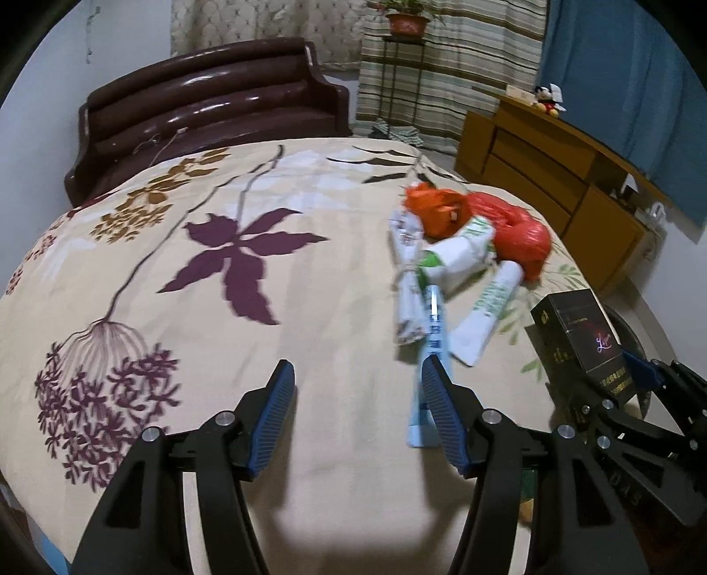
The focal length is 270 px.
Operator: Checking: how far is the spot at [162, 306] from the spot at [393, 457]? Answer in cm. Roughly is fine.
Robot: Close to 17 centimeters.
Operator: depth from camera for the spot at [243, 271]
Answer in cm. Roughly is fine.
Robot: The spot at [243, 271] sits about 18 centimeters away.
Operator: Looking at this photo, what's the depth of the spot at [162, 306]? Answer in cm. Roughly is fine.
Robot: Around 15 centimeters.
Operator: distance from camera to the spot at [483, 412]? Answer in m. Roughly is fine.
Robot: About 0.07 meters from the camera.
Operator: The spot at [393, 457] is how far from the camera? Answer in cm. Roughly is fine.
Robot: Close to 11 centimeters.
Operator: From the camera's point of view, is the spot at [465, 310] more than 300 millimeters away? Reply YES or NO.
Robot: NO
